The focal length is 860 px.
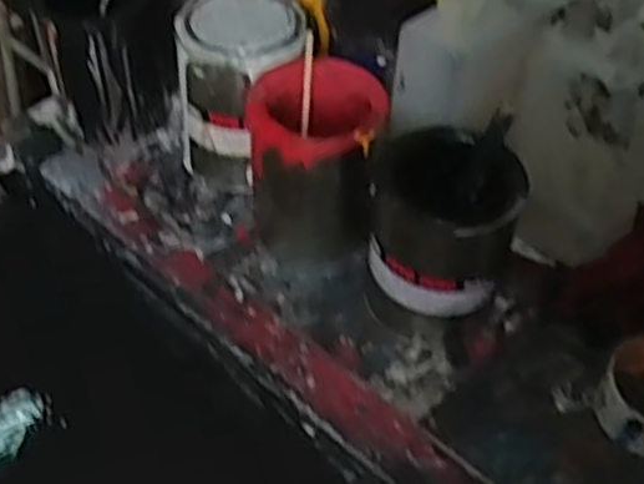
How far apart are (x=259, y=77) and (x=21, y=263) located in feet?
0.824

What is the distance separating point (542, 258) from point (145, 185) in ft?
1.180

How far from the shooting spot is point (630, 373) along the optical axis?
2.178 feet

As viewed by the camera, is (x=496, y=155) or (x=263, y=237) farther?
(x=263, y=237)

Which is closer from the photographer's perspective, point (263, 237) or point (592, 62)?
point (592, 62)

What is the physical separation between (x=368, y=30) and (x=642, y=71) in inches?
9.66

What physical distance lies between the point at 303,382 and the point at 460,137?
0.679 feet

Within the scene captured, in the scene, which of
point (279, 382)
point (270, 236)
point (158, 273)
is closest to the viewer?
point (279, 382)

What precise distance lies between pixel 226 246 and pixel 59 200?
5.65 inches

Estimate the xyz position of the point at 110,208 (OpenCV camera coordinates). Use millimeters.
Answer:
(-171, -27, 693)

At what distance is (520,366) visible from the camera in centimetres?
66.4

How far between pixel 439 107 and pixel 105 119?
32.0 cm

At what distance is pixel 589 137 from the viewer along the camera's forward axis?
0.632 m

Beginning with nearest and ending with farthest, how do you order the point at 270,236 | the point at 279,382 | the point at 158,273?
the point at 279,382
the point at 158,273
the point at 270,236

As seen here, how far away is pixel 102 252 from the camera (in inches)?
26.96

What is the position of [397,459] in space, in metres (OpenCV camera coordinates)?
(0.048, 0.136, 0.537)

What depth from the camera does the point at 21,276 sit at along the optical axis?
71.0cm

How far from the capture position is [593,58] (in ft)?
1.988

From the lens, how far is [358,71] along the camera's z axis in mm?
665

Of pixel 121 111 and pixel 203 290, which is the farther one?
pixel 121 111

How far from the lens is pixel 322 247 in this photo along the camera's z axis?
28.18 inches

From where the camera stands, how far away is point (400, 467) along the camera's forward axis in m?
0.534

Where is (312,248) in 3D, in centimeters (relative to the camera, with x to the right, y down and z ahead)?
(-0.8, 0.6, 71.8)
